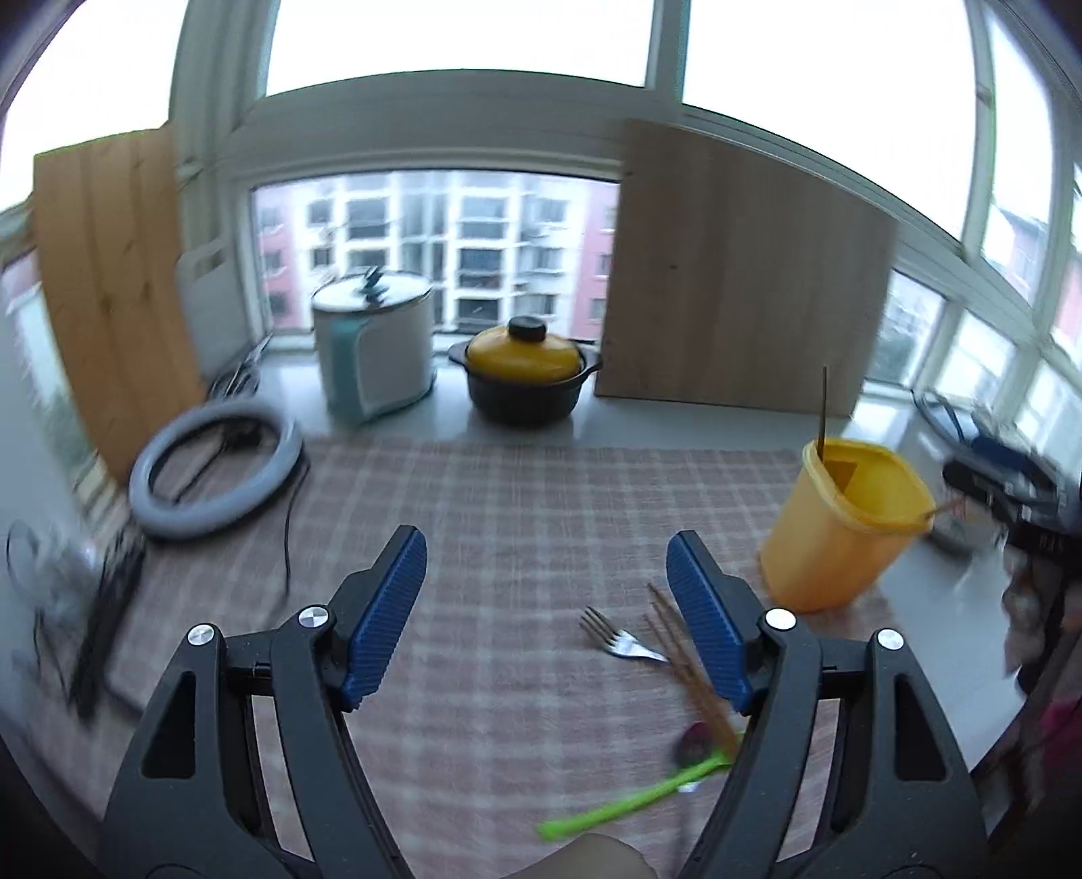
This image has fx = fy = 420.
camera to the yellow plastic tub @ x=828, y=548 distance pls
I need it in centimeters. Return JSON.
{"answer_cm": 26.9}

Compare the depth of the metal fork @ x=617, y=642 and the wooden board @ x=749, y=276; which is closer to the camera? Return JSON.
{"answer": "metal fork"}

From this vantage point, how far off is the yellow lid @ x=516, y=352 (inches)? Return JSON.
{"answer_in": 19.5}

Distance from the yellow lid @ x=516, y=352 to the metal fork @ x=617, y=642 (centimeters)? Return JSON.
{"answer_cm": 34.0}

